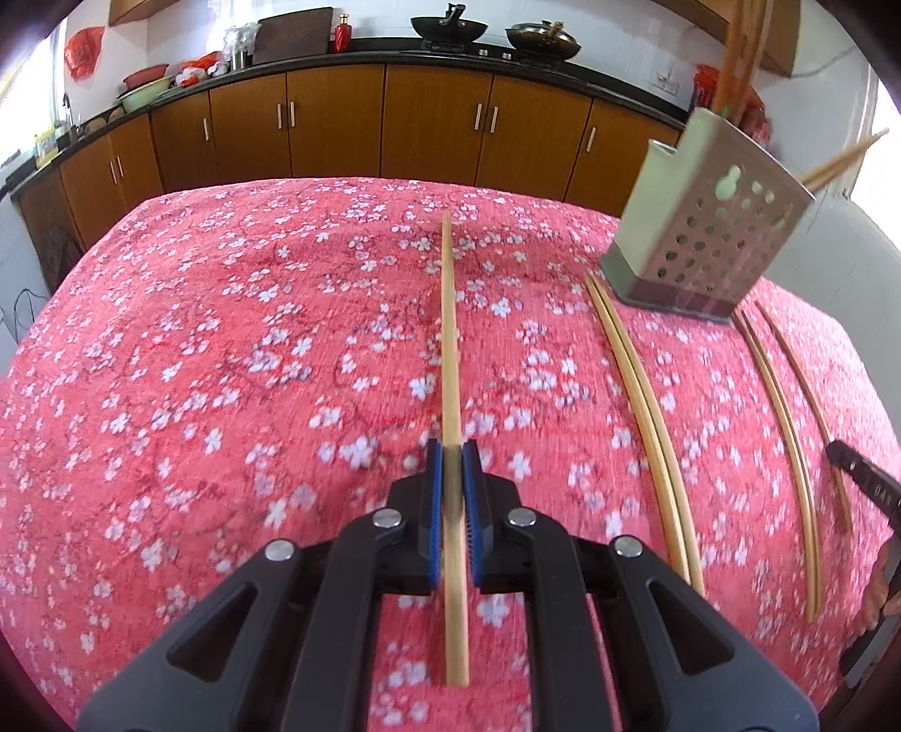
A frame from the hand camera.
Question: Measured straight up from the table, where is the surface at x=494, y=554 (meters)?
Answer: 0.043 meters

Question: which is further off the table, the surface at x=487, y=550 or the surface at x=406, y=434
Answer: The surface at x=487, y=550

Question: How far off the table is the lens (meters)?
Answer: 0.123 meters

